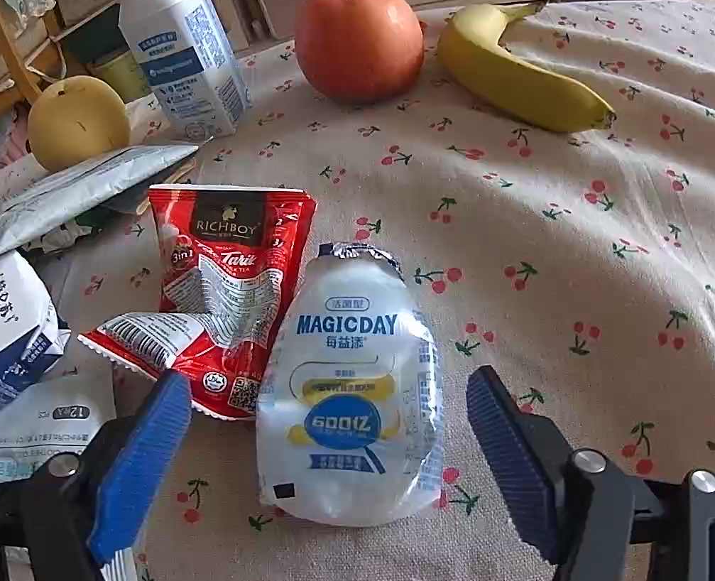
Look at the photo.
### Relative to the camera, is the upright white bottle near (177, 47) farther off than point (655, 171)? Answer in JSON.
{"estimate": true}

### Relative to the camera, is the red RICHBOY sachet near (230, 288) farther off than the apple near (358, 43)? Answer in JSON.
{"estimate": false}

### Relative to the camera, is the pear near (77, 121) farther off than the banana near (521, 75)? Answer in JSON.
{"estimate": true}

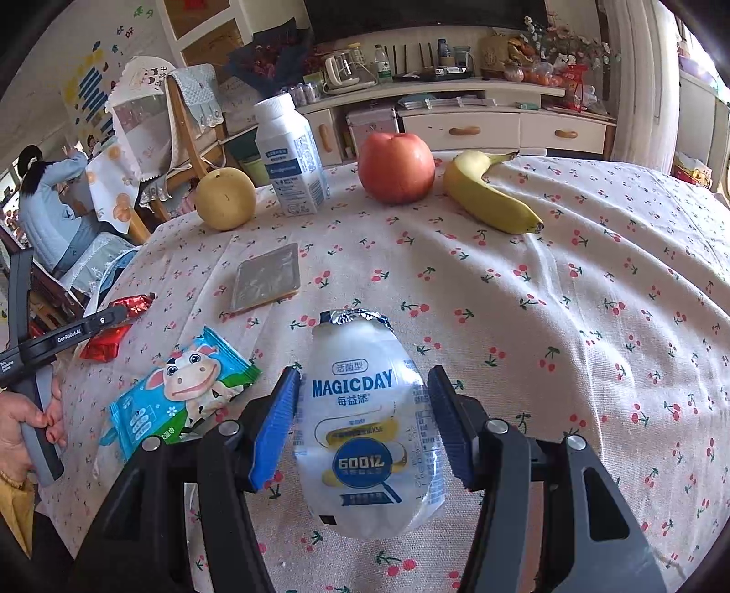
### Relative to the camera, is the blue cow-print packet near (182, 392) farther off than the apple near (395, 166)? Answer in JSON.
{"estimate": false}

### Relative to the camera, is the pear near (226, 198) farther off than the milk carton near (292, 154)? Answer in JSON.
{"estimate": true}

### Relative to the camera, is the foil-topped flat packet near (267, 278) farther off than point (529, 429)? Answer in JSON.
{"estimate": true}

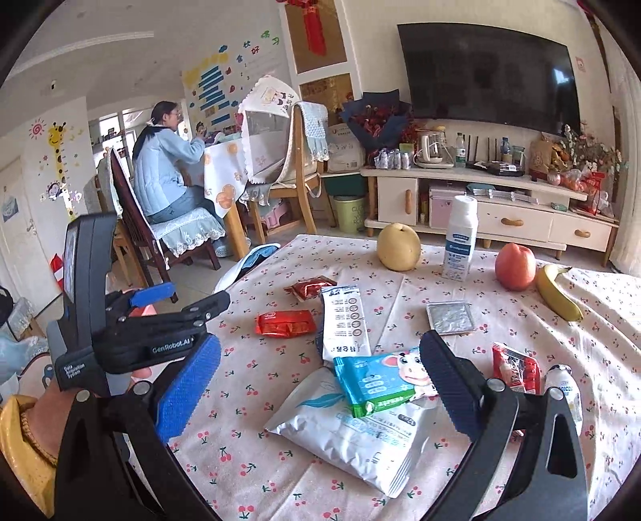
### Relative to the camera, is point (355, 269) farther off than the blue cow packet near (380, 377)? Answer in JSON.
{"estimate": true}

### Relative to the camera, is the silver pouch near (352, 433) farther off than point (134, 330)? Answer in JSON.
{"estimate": true}

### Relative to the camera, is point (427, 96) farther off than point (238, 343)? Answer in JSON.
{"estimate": true}

